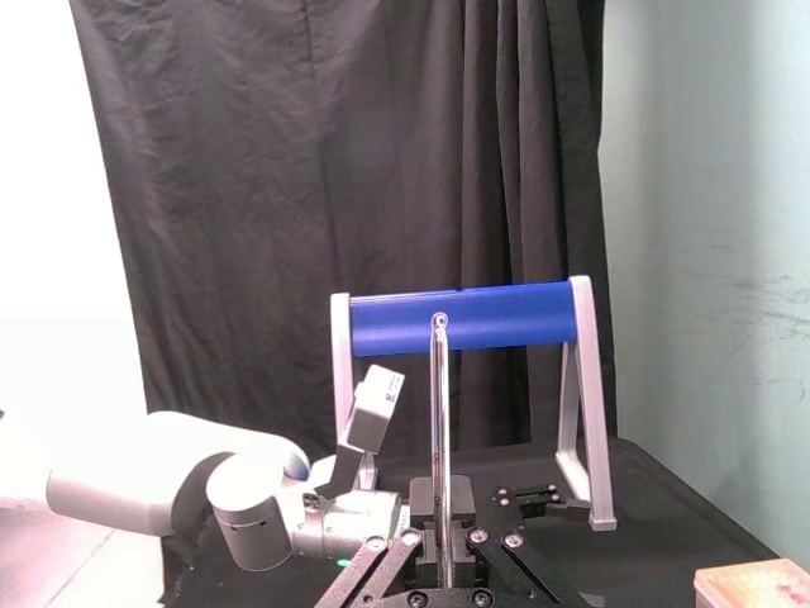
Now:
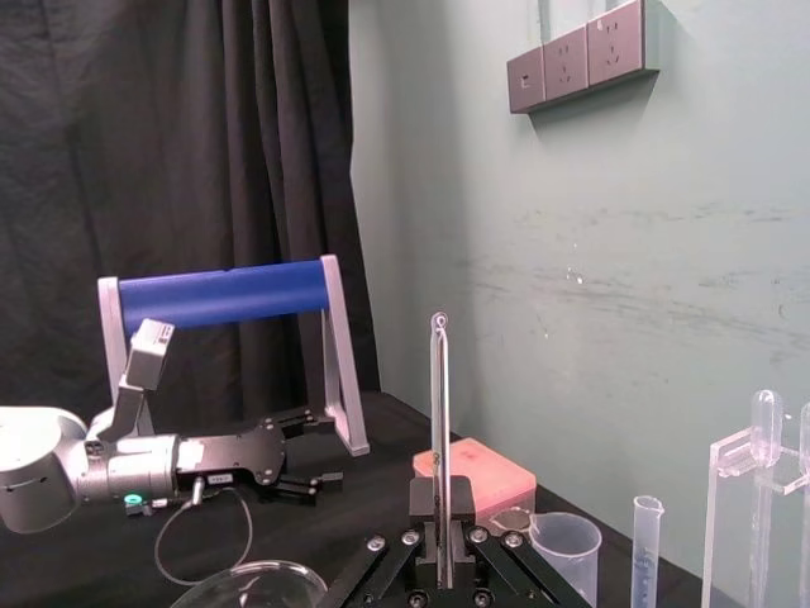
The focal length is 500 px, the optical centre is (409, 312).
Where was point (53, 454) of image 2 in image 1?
[273, 498]
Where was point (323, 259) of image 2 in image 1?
[573, 281]
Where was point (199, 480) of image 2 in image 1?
[420, 562]
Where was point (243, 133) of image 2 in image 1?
[479, 133]
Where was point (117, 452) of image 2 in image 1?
[334, 507]
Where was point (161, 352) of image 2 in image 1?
[387, 413]
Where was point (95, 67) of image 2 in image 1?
[346, 81]
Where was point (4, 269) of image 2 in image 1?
[265, 269]
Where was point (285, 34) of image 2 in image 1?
[534, 18]
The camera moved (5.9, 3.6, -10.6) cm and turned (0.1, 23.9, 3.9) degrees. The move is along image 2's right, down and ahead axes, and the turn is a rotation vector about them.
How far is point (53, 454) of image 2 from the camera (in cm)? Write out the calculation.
In image 1: (273, 498)
Lens distortion: small
Without the rotation = (273, 498) rotated by (-0.1, -23.9, -3.9) degrees = (21, 562)
Disparity in y = 562 − 454 = 108 px
Pixels from centre = 562 − 312 = 250 px
Depth = (focal length × move down − pixels from centre × move ahead) / disparity = (500 × 3.6 − 250 × (-10.6)) / 108 = (1800 − (-2650)) / 108 = 4450 / 108 = 41.2 cm
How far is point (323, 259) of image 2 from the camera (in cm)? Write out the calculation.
In image 1: (573, 281)
Lens distortion: small
Without the rotation = (573, 281) rotated by (-0.1, -23.9, -3.9) degrees = (357, 280)
Disparity in x = 357 − 323 = 34 px
Pixels from centre = 357 − 409 = -52 px
Depth = (focal length × move right − pixels from centre × move ahead) / disparity = (500 × 5.9 − (-52) × (-10.6)) / 34 = (2950 − 551.2) / 34 = 2398.8 / 34 = 70.6 cm
